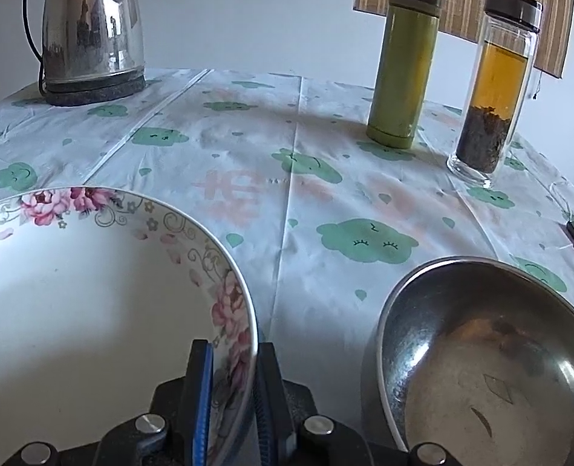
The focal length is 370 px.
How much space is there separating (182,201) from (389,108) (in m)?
0.27

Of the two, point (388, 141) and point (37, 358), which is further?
point (388, 141)

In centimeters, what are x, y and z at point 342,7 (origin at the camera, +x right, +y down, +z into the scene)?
(28.5, -100.5, 143.6)

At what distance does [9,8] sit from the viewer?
53.39 inches

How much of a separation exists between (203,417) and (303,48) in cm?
173.3

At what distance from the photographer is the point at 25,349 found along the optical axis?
133 mm

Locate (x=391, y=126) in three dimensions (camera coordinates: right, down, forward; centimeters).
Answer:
(12.3, -12.2, 40.6)

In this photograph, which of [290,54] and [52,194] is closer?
[52,194]

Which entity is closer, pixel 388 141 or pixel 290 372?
pixel 290 372

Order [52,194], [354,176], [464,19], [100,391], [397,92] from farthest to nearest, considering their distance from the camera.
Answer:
1. [464,19]
2. [397,92]
3. [354,176]
4. [52,194]
5. [100,391]

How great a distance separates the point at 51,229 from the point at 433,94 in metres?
1.83

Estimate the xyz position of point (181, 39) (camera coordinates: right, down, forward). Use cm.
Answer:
(-46.2, -92.7, 154.0)

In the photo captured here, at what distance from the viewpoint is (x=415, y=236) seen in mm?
269

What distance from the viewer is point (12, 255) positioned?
15.6 centimetres

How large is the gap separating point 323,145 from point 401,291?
0.27 metres

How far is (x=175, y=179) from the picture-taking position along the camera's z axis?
0.29m

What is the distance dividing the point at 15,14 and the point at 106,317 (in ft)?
7.36

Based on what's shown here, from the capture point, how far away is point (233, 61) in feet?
5.27

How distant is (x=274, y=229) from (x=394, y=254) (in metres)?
0.08

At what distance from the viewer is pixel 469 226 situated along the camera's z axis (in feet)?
0.96

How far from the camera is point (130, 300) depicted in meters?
0.16

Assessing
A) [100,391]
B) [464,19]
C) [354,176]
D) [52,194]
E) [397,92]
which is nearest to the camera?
[100,391]

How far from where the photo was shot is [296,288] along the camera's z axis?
211mm
